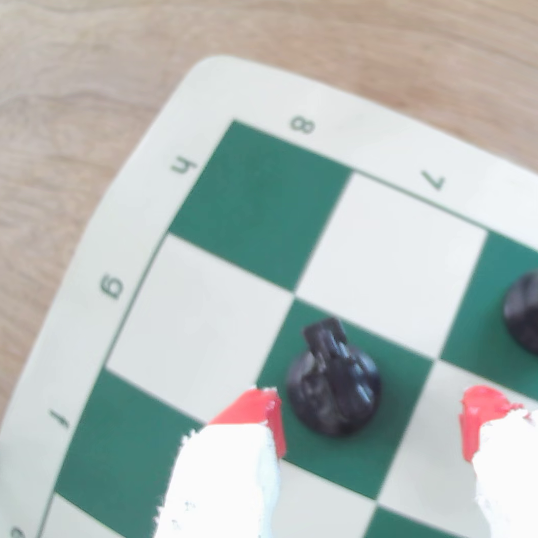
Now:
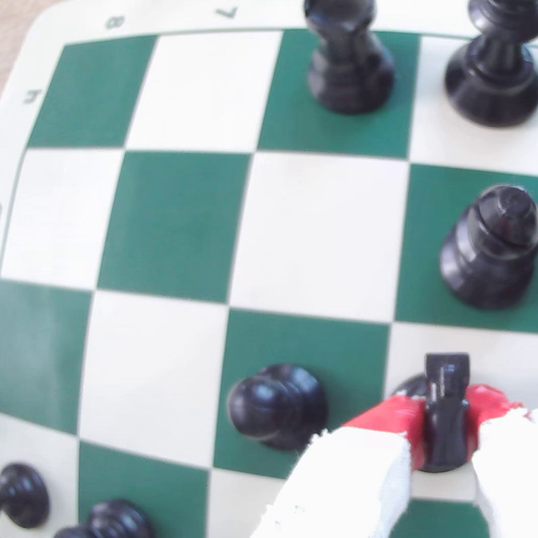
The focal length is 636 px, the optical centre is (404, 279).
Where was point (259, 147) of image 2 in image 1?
[439, 356]
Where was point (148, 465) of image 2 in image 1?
out of view
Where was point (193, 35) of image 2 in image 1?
[393, 191]
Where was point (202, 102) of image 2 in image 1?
[391, 280]
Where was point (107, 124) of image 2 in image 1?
[276, 255]
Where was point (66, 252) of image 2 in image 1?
[198, 381]
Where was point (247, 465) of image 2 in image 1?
out of view
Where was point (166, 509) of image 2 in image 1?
out of view
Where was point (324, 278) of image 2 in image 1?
[468, 503]
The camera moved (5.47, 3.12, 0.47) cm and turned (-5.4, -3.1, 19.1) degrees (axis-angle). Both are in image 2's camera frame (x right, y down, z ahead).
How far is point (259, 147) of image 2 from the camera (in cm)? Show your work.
Same point in image 1: (439, 356)
Lens distortion: too large to triangulate
Depth ≈ 14.7 cm
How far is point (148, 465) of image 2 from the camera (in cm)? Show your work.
Same point in image 1: out of view, so can't triangulate
Depth ≈ 13.0 cm
